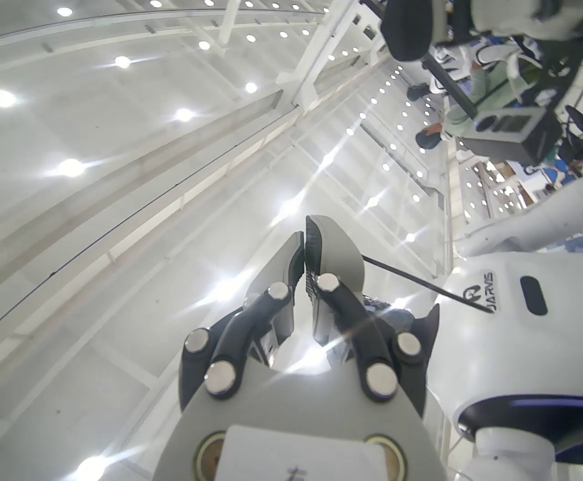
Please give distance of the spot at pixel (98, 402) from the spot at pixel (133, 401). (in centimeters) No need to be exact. 38 cm
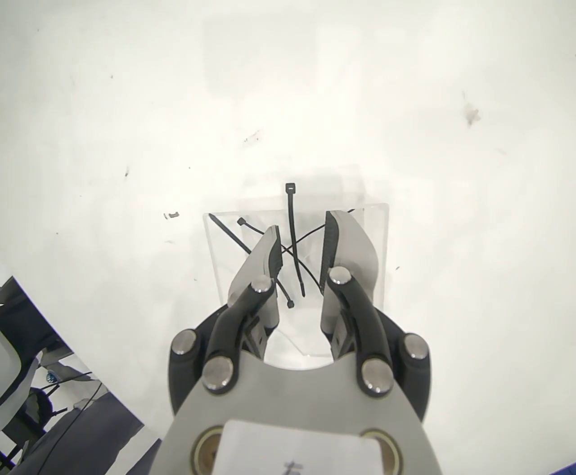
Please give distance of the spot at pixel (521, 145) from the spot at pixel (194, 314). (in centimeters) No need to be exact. 26 cm
